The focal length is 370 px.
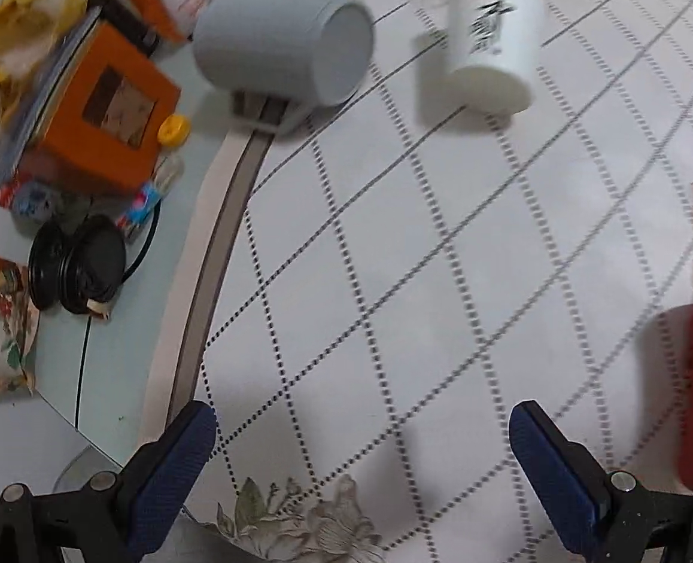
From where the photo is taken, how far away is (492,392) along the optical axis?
17.7cm

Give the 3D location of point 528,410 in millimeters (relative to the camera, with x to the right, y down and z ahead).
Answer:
(55, 39, 96)

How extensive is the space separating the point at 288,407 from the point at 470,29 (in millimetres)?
243

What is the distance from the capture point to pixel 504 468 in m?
0.17

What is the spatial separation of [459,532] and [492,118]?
251 millimetres

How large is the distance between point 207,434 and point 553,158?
0.748 feet

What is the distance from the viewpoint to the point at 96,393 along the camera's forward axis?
0.26 metres

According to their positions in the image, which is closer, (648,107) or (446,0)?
(648,107)

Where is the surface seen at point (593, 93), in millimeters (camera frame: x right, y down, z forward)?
(170, -134, 189)

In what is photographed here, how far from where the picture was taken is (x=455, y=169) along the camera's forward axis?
206 mm

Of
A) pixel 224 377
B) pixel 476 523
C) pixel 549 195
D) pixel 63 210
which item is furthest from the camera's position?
pixel 63 210

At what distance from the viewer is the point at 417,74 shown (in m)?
0.23

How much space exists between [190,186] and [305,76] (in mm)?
132

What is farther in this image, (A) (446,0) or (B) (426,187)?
(A) (446,0)

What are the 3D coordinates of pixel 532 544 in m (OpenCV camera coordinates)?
(0.106, 0.150, 0.151)

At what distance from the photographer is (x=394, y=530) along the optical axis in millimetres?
174

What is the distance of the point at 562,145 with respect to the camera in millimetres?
190

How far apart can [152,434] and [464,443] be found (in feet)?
0.71

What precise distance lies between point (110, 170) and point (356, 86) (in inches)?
7.72

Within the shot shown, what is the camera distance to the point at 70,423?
0.27 meters

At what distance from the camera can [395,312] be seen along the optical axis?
0.20 m

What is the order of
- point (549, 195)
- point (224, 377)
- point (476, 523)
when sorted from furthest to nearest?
1. point (224, 377)
2. point (549, 195)
3. point (476, 523)

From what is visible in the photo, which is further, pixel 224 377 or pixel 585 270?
pixel 224 377
